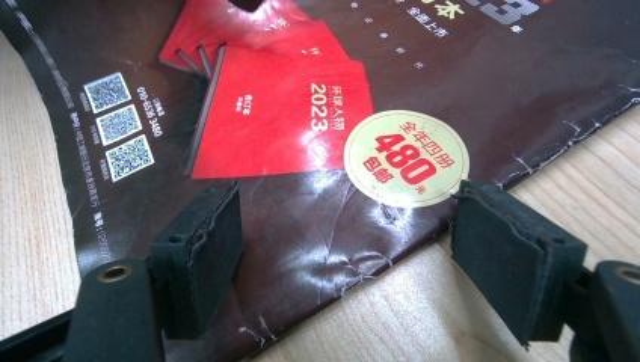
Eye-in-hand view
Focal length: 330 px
Could you tell me how far apart the cream-yellow round sticker seen at column 406, row 159 and the point at column 471, row 169 really are? In cm, please. Return JSON. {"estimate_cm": 2.2}
Does the cream-yellow round sticker seen at column 406, row 159 lie beyond 5 centimeters of the camera? Return JSON. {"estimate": true}
Which is the more faraway one, the point at column 24, row 222 or the point at column 443, row 317? Return JSON. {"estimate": "point at column 24, row 222"}
